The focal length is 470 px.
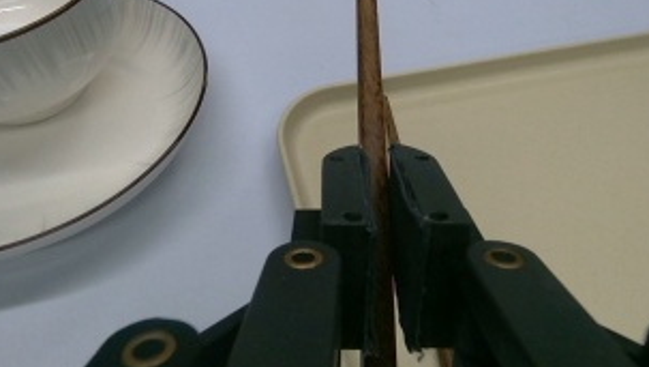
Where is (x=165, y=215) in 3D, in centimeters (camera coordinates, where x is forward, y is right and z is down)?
(21.2, -7.2, 1.4)

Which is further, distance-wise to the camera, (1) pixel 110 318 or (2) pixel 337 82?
(2) pixel 337 82

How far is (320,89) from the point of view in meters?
0.242

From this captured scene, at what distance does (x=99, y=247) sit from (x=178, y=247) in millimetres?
34

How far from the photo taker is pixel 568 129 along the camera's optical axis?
246mm

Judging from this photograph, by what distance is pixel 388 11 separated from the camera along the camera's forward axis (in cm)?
31.0

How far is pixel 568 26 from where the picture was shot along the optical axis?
30.4cm

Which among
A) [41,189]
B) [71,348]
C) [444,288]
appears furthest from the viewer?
[41,189]

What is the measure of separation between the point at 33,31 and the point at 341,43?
169mm

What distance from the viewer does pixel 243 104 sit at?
254 mm

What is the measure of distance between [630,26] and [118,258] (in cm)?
34.2

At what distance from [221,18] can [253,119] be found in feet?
0.314

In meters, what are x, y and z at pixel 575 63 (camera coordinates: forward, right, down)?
(0.274, 0.150, -0.072)

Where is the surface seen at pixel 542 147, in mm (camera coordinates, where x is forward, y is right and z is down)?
(238, 112, -19)

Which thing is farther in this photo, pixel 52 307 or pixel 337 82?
pixel 337 82

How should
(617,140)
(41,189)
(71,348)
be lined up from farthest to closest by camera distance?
(617,140)
(41,189)
(71,348)

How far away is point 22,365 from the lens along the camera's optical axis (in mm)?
172

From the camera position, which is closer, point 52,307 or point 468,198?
point 52,307

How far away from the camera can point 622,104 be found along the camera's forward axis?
258 millimetres

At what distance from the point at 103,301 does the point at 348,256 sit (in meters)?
0.151

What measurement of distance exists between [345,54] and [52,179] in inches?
6.78

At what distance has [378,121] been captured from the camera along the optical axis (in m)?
0.099

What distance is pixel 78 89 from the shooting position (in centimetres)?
21.4
